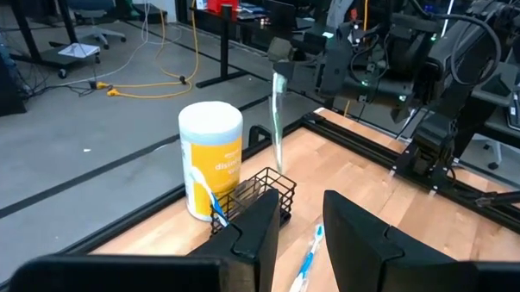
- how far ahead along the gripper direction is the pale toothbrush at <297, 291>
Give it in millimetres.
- about 254 mm
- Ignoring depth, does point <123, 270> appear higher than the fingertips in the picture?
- no
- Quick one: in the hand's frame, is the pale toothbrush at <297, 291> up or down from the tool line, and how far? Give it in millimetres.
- 314 mm down
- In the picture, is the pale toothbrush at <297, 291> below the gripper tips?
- yes
